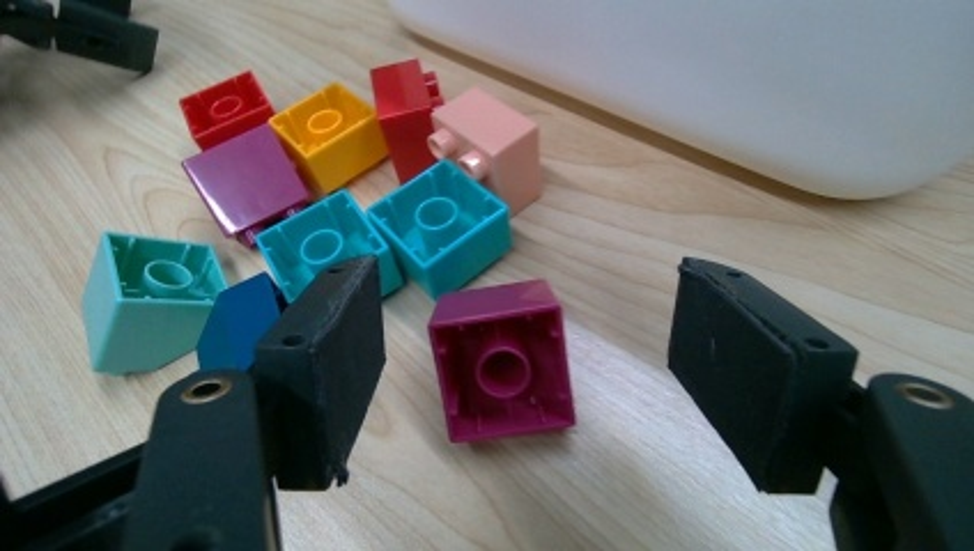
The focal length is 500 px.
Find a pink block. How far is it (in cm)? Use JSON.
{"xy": [485, 136], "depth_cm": 15.3}
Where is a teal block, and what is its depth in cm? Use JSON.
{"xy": [157, 281], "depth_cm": 14.7}
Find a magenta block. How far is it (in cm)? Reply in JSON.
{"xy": [495, 324], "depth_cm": 12.4}
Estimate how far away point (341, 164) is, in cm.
18.3
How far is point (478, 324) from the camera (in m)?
0.124
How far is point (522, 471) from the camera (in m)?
0.125
